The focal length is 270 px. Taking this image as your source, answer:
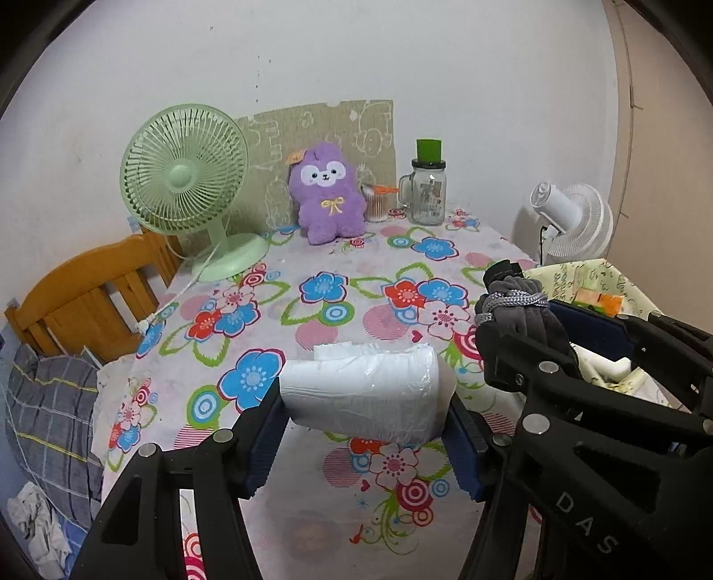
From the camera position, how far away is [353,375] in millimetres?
90

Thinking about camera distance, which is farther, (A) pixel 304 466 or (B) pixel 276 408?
(A) pixel 304 466

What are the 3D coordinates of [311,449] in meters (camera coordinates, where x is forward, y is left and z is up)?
(0.222, 0.043, -0.123)

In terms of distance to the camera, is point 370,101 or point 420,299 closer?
point 420,299

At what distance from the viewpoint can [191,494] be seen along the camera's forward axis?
181 mm

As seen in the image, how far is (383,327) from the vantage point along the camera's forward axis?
1.099ft

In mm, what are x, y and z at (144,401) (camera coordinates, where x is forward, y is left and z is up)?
(256, 274, -114)

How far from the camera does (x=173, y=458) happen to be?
0.060 meters

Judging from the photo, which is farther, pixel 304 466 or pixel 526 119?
pixel 526 119

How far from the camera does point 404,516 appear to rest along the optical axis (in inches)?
6.68

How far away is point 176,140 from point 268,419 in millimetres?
411

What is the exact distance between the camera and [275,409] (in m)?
0.090

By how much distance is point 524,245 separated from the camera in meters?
0.857

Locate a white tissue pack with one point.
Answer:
[365,392]

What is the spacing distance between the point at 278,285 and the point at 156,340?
0.733 feet

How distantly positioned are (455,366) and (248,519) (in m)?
0.254

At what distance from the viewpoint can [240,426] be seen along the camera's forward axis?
3.02 inches

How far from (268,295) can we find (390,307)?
0.613 feet
